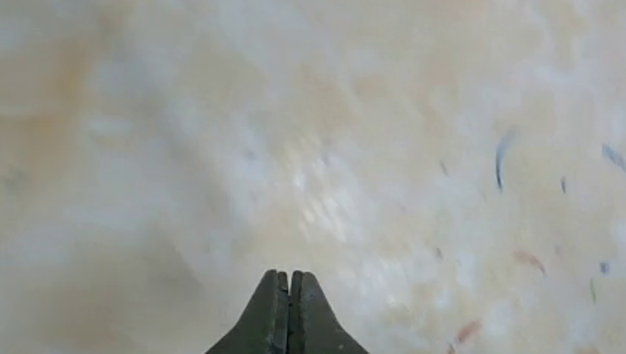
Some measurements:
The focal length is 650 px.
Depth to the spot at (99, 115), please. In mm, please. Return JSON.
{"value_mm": 180}
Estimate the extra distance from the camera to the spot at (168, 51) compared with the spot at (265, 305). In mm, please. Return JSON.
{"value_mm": 66}
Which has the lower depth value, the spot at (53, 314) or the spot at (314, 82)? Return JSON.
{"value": "spot at (53, 314)"}
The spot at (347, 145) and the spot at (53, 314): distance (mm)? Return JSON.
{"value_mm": 100}
